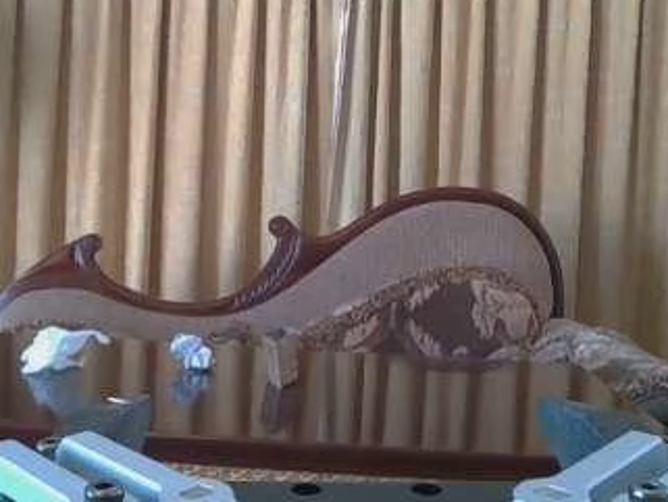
Pixel <69, 307> is how far from the camera (metres)? Tell me briefly.
Somewhere near 2.30 m.
Relative to pixel <450, 190>, how far back does pixel <666, 148> sit (metres)? Tell me briefly.
I'd say 0.51 m.
Which has more distance from the camera: pixel <377, 321> or pixel <315, 178>? Tell me briefly.
That would be pixel <315, 178>.
Report the depth value at pixel <86, 28>. Give it in metres. Tell me briefly.
That's 2.87 m.
What is the distance between the camera and pixel <61, 217> (metres)? Tell me briefly.
2.94 m from the camera.
In the actual world, pixel <377, 321> is how far from pixel <69, 307> (metres)? Tell me briefly.
Approximately 0.89 m.
